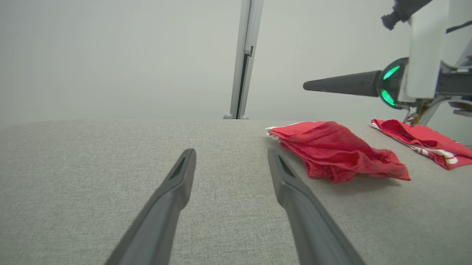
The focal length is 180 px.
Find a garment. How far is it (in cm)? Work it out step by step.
Location: (338, 156)
Edge pixels: (337, 124), (339, 182)
Size in the image = sqrt((339 - 337)**2 + (182 - 124)**2) = 58 px
Physical size ~ 9.0 cm
Distance = focal length * physical size / size in the image = 180 * 9.0 / 58 = 27.9 cm
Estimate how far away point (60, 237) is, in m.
0.16
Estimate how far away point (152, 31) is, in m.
0.56
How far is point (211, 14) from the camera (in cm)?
56.5
